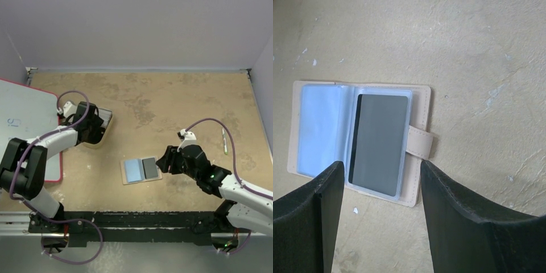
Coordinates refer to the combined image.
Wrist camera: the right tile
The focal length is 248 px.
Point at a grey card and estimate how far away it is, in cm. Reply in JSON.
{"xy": [377, 142], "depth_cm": 22.1}
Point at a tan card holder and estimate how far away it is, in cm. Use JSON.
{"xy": [422, 142], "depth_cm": 20.3}
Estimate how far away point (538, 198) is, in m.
0.172
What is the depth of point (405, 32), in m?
0.220
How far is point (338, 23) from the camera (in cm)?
25.5
